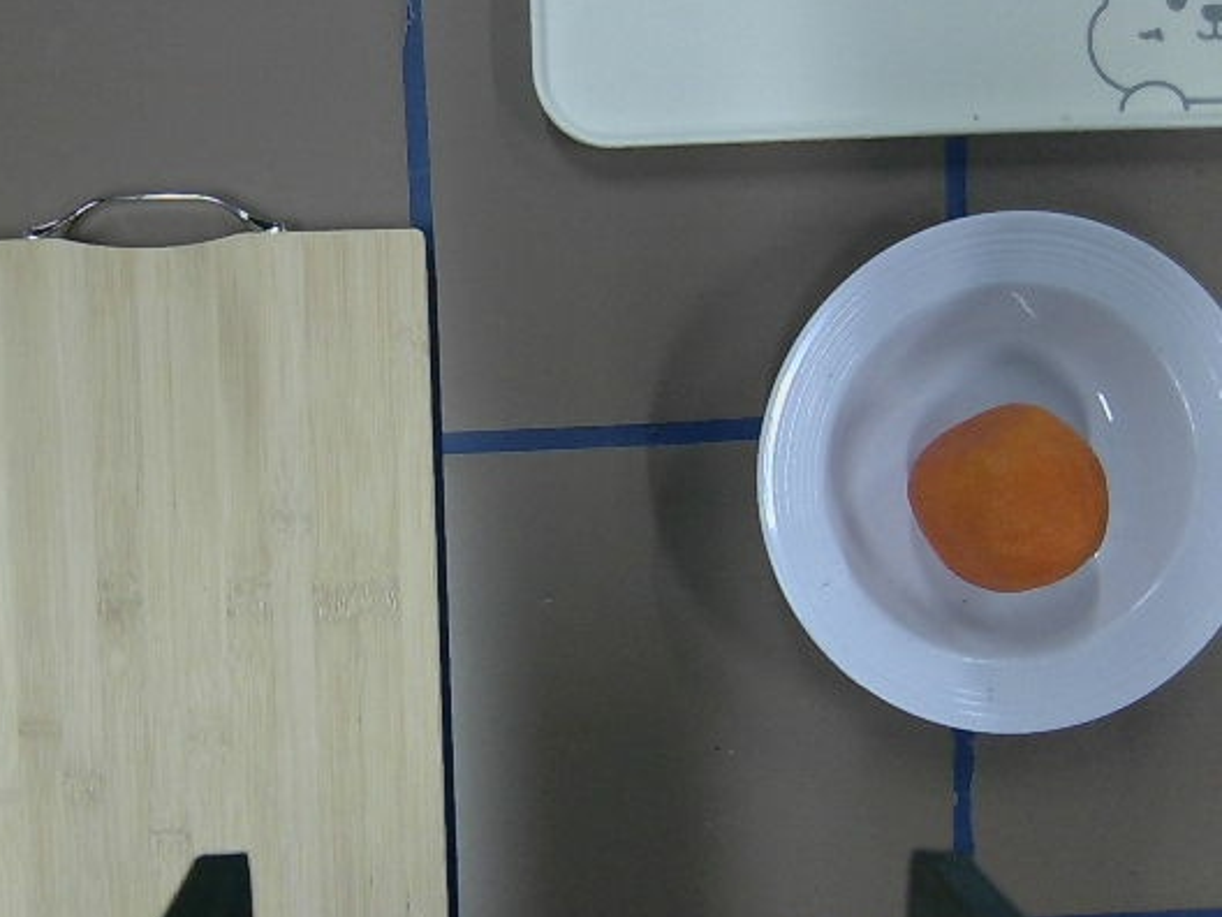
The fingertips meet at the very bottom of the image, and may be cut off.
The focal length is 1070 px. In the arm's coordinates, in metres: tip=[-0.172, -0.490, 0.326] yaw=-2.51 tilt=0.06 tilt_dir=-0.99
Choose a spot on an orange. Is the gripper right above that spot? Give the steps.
Orange: pixel (1007, 489)
Going straight down, the gripper lands at: (514, 586)
Error right in the picture ≈ 0.193 m
Error up in the picture ≈ 0.046 m
Picture right, in the arm's axes = (cos(yaw), sin(yaw)) = (cos(-2.51), sin(-2.51)) = (-0.807, -0.590)
Picture up, in the arm's axes = (-sin(yaw), cos(yaw)) = (0.590, -0.807)
Move = error right * picture right + error up * picture up = 0.193 * (-0.807, -0.590) + 0.046 * (0.590, -0.807) = (-0.129, -0.151) m
Goal = tip + move = (-0.172, -0.490) + (-0.129, -0.151) = (-0.301, -0.641) m
Distance to move = sqrt((-0.129)^2 + (-0.151)^2) = 0.199 m
Lined up (within 0.02 m)? 0.199 >= 0.02, so no
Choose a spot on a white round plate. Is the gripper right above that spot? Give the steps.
White round plate: pixel (1054, 311)
Going straight down, the gripper lands at: (514, 586)
Error right in the picture ≈ 0.235 m
Error up in the picture ≈ 0.120 m
Picture right, in the arm's axes = (cos(yaw), sin(yaw)) = (cos(-2.51), sin(-2.51)) = (-0.807, -0.590)
Picture up, in the arm's axes = (-sin(yaw), cos(yaw)) = (0.590, -0.807)
Move = error right * picture right + error up * picture up = 0.235 * (-0.807, -0.590) + 0.120 * (0.590, -0.807) = (-0.119, -0.235) m
Goal = tip + move = (-0.172, -0.490) + (-0.119, -0.235) = (-0.291, -0.725) m
Distance to move = sqrt((-0.119)^2 + (-0.235)^2) = 0.263 m
Lined up (within 0.02 m)? 0.263 >= 0.02, so no
